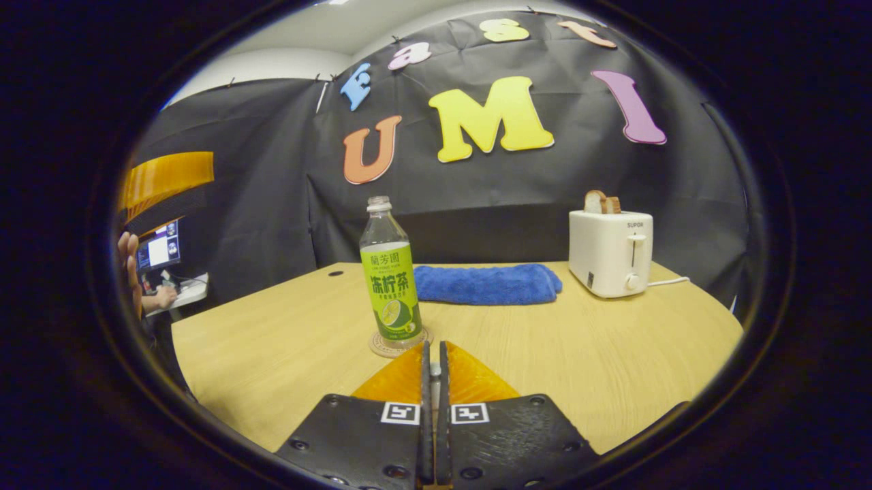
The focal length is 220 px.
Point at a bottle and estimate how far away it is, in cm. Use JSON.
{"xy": [390, 279], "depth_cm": 23.8}
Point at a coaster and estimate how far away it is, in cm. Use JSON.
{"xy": [381, 348], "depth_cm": 25.3}
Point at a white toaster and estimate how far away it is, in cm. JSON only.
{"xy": [611, 253], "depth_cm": 26.8}
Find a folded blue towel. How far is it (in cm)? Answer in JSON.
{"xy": [488, 284], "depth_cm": 42.3}
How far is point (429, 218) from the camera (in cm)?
63.6
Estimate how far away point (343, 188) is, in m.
0.790
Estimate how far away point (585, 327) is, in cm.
23.4
